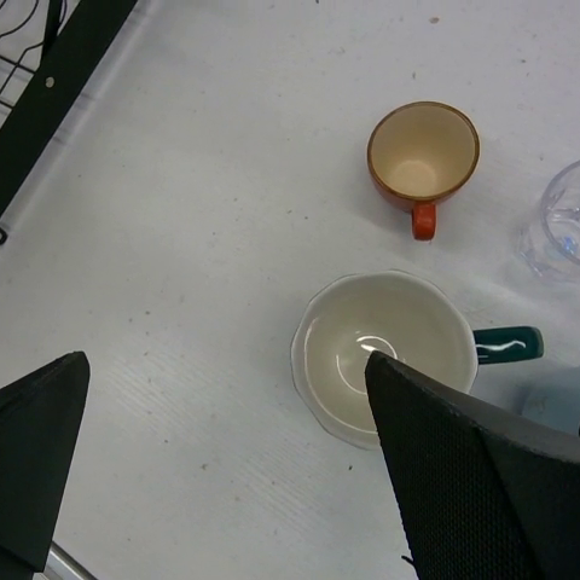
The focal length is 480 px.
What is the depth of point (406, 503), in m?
0.115
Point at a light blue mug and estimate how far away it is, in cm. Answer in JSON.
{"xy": [563, 405], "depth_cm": 21.9}
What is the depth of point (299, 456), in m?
0.327
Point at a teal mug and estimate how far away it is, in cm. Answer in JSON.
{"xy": [340, 332], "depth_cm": 24.4}
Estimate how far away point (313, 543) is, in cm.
31.6
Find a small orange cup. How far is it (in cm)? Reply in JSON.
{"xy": [423, 156], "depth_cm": 32.4}
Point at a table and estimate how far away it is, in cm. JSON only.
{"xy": [231, 473], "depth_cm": 33.6}
